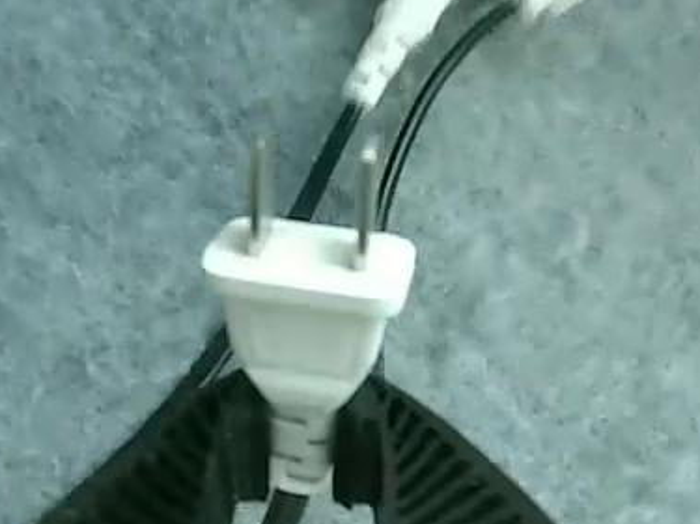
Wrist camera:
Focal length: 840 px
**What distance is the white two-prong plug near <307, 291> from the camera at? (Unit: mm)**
96 mm

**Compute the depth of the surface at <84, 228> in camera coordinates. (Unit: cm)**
17.0 cm

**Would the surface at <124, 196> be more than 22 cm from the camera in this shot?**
No

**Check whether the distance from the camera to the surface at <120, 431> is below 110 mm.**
No

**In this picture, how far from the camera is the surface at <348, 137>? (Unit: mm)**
166 mm

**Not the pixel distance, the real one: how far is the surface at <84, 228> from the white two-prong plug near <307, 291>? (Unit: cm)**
8.8 cm

